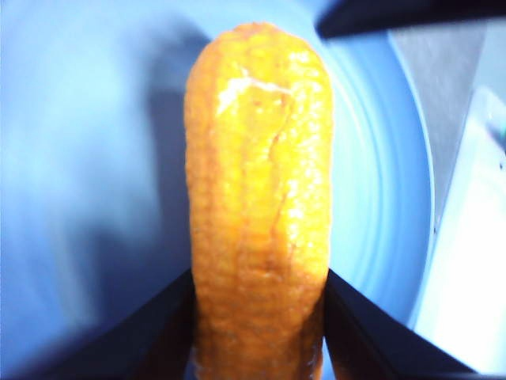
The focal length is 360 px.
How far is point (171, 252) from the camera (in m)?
0.14
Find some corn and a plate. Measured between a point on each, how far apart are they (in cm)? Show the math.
Corn: pixel (257, 197), depth ≈ 9.5 cm
Plate: pixel (87, 159), depth ≈ 12.4 cm
Difference in the image plane ≈ 6.0 cm
Depth difference = 12.4 - 9.5 = 2.9 cm
Straight-line distance = sqrt(difference in the image plane^2 + depth difference^2) = sqrt(6.0^2 + 2.9^2) = 6.7 cm
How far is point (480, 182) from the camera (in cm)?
35.3
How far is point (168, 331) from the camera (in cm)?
8.9
